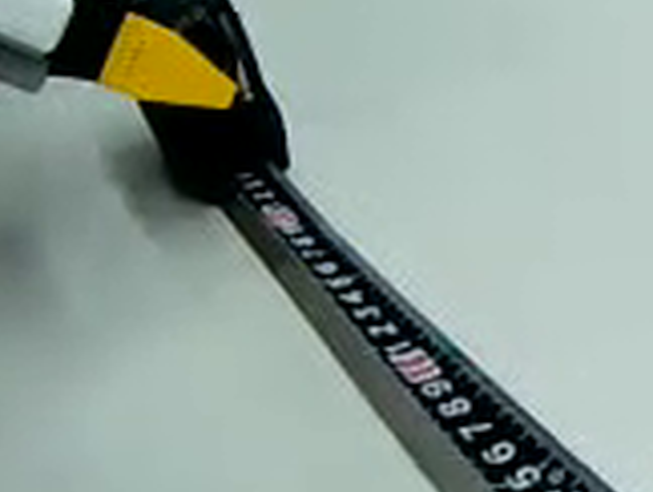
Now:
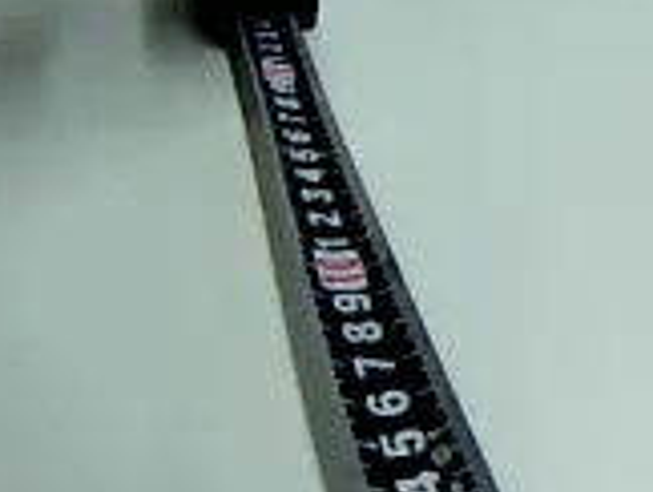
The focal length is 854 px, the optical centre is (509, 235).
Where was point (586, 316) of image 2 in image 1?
[609, 352]
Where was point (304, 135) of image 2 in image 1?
[330, 265]
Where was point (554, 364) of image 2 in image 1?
[598, 395]
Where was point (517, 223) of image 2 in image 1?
[528, 294]
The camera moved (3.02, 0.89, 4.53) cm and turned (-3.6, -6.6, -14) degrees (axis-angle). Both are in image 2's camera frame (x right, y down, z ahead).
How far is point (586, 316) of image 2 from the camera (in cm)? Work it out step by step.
In image 1: (609, 352)
Lens distortion: small
Without the rotation = (609, 352) rotated by (3.6, 6.6, 14) degrees = (683, 333)
Parallax in x = 683 - 586 = 97 px
Pixels from centre = 683 - 509 = 174 px
Depth = (focal length * move right - pixels from centre * move ahead) / parallax = (854 * 3.02 - 174 * 4.53) / 97 = (2579.08 - 788.22) / 97 = 1790.86 / 97 = 18.5 cm
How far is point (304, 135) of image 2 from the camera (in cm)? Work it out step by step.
In image 1: (330, 265)
Lens distortion: small
Without the rotation = (330, 265) rotated by (3.6, 6.6, 14) degrees = (434, 180)
Parallax in x = 434 - 304 = 130 px
Pixels from centre = 434 - 509 = -75 px
Depth = (focal length * move right - pixels from centre * move ahead) / parallax = (854 * 3.02 - (-75) * 4.53) / 130 = (2579.08 - (-339.75)) / 130 = 2918.83 / 130 = 22.5 cm
